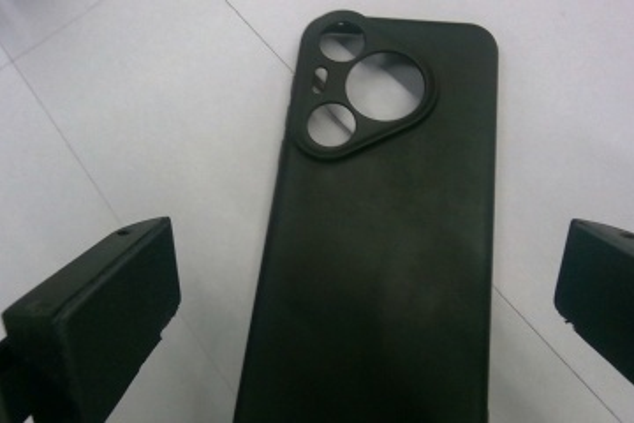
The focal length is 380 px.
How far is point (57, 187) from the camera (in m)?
0.155
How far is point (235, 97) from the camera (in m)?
0.160
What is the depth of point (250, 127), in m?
0.156
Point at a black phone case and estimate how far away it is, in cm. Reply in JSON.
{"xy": [368, 349], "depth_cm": 12.1}
